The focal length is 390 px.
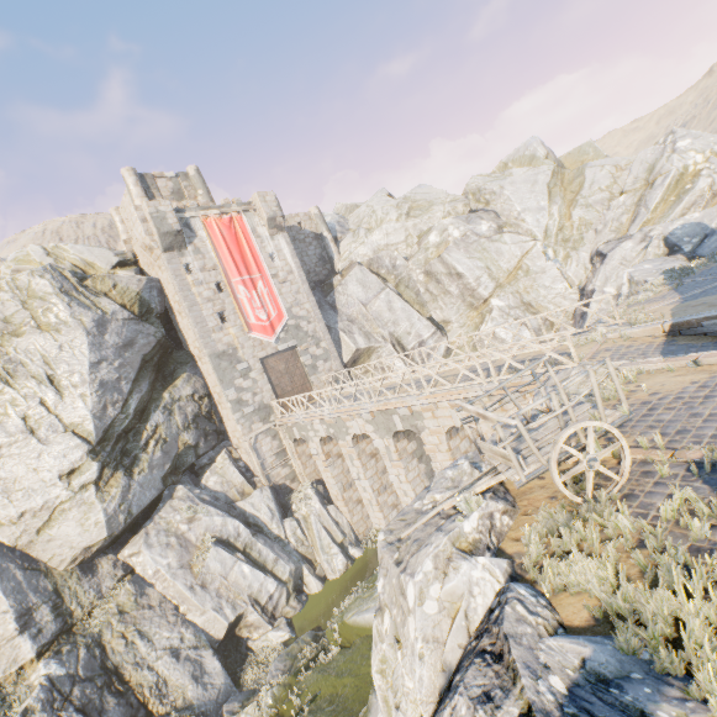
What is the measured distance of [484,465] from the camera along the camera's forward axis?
26.0 feet

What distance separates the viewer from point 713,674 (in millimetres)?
3091

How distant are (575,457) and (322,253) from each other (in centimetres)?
3074

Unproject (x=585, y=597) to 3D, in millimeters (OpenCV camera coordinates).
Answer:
(2468, 2603, 4431)

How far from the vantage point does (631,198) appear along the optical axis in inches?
1062

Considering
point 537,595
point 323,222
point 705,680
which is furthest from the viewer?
point 323,222

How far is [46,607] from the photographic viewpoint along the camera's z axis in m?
15.9

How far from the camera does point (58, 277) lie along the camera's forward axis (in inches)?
803

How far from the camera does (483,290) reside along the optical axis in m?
30.2

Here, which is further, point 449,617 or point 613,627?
point 449,617

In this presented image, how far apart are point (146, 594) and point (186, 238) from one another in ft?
62.1

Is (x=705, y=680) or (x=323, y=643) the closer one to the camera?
(x=705, y=680)

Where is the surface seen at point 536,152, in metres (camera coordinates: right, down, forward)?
(14.61, -17.07, 32.70)

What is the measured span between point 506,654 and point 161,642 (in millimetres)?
18694

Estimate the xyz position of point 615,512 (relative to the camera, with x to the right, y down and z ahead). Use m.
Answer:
(3.38, 2.03, 5.35)

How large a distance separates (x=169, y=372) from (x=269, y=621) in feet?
47.4

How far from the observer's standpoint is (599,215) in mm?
29111

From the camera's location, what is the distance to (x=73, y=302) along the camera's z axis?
65.4 feet

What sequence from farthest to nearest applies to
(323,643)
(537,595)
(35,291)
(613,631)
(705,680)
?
1. (35,291)
2. (323,643)
3. (537,595)
4. (613,631)
5. (705,680)

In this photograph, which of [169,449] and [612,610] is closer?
[612,610]

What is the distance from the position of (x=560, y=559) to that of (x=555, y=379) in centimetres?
330

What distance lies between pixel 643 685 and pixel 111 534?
2061 cm

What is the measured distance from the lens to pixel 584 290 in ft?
89.9
